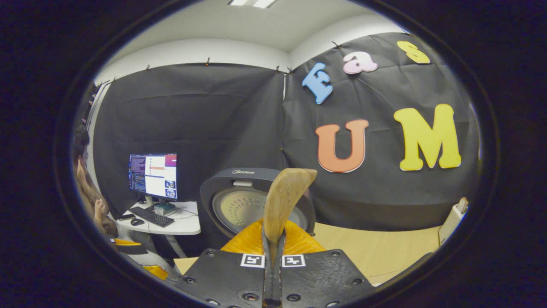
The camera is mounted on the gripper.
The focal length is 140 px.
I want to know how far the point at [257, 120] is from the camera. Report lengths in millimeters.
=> 1129mm
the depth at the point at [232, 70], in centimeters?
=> 104.3cm
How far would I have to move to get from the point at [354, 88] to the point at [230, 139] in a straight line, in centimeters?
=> 99.4cm
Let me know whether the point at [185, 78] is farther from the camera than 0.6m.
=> yes
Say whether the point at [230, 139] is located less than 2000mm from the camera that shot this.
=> yes
